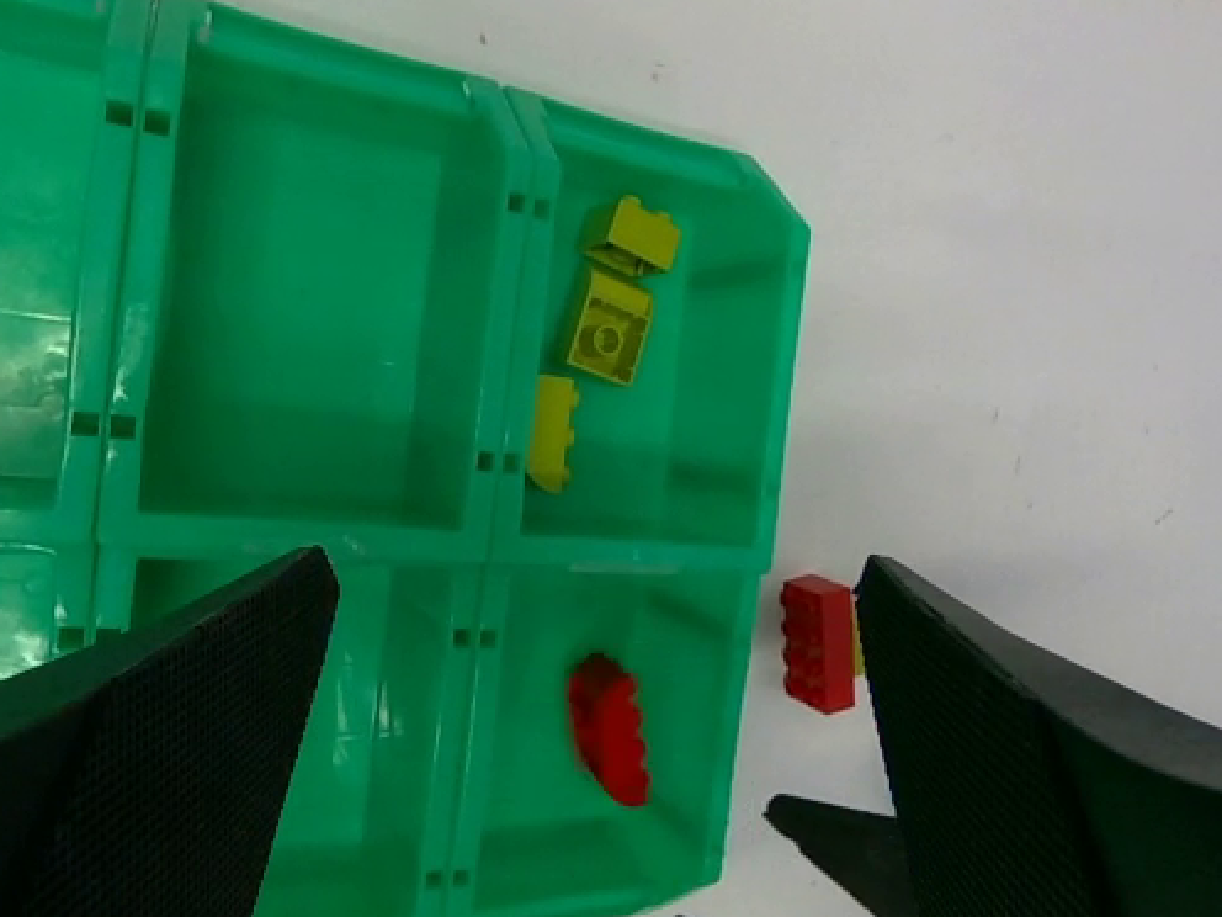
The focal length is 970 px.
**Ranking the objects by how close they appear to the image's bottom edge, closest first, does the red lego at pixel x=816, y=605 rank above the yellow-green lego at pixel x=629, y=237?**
yes

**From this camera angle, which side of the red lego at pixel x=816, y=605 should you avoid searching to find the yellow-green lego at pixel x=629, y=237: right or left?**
right

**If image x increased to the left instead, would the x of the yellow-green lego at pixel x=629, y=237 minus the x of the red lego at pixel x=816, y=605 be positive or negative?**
positive

